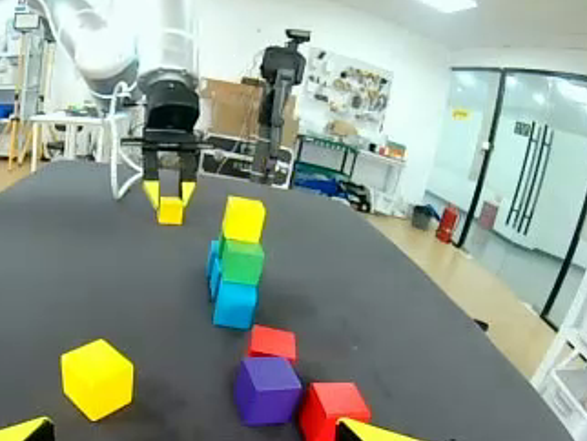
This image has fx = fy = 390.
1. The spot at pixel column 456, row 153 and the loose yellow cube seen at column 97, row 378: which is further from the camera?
the spot at pixel column 456, row 153
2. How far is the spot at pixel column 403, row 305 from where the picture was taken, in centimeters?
44.6 centimeters
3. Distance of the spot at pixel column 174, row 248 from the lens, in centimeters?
42.3 centimeters
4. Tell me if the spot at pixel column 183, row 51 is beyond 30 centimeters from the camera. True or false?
true
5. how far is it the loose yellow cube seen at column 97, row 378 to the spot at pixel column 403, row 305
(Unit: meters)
0.366 meters
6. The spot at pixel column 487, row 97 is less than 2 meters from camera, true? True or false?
false
